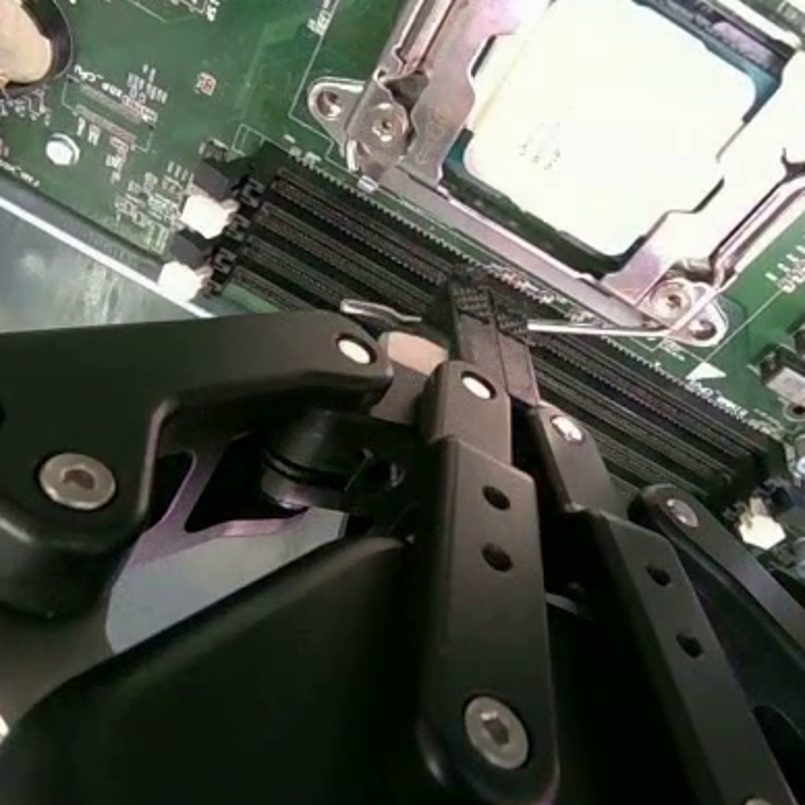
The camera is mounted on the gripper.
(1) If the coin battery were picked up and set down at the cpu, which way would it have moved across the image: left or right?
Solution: right
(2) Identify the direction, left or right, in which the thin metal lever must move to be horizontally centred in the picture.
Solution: left
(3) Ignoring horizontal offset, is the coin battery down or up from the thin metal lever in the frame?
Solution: up
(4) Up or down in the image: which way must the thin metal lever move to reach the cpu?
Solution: up
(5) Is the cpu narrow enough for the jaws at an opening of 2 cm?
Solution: no
